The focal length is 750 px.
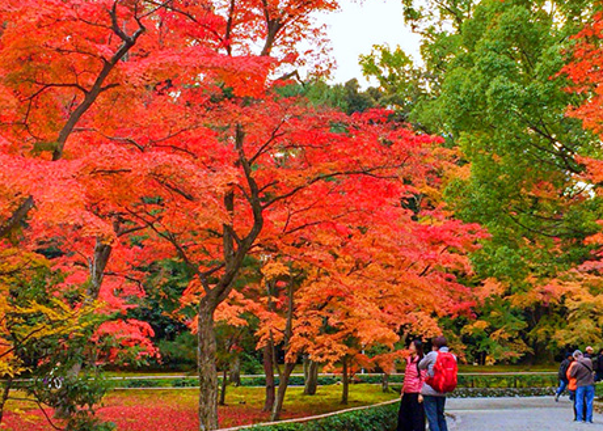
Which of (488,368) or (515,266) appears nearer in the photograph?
(515,266)

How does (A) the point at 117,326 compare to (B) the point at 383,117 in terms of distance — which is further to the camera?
(A) the point at 117,326

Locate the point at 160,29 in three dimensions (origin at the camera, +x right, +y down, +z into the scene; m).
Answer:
(-2.16, -2.88, 11.89)

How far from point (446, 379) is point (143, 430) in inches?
303

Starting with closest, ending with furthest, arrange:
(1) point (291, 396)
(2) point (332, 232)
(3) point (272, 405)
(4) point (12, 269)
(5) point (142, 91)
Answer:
1. (4) point (12, 269)
2. (5) point (142, 91)
3. (2) point (332, 232)
4. (3) point (272, 405)
5. (1) point (291, 396)

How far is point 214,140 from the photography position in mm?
12271

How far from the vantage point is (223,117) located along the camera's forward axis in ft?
36.9

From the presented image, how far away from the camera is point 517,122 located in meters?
18.7

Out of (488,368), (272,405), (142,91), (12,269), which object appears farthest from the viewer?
(488,368)

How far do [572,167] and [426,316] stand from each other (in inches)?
229

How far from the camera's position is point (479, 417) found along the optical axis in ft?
62.7

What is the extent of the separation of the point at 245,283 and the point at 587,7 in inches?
460

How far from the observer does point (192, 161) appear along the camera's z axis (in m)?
10.6

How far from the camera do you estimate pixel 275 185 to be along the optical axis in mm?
12391

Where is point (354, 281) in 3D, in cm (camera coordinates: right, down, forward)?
(107, 131, 1507)

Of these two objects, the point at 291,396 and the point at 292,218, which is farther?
the point at 291,396

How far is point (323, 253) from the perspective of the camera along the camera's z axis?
12998 mm

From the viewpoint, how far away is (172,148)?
11.8 metres

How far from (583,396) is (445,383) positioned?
787 cm

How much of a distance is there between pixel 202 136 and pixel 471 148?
1113 cm

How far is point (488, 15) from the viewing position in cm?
2114

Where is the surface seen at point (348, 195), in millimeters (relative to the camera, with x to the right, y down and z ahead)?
(800, -337, 12795)

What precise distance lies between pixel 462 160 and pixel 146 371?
17979 mm
